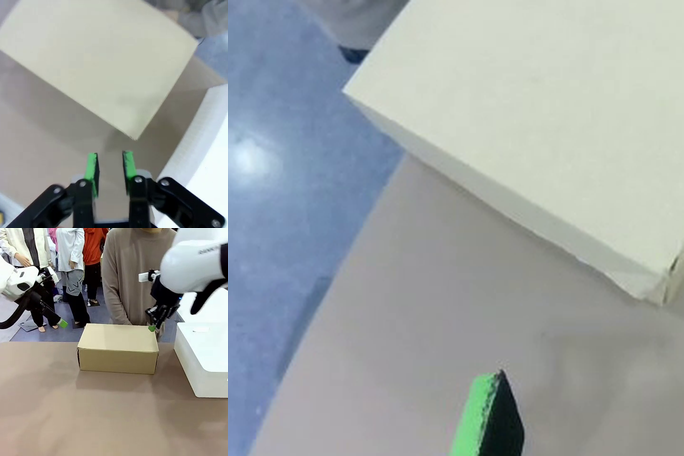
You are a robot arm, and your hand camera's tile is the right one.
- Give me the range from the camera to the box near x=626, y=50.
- 0.306 m
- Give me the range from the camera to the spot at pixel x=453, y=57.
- 0.333 m
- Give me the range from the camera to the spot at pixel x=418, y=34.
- 0.343 m
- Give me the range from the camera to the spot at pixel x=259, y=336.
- 1.530 m
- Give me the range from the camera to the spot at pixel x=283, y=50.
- 1.733 m
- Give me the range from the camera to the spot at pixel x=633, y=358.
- 0.381 m
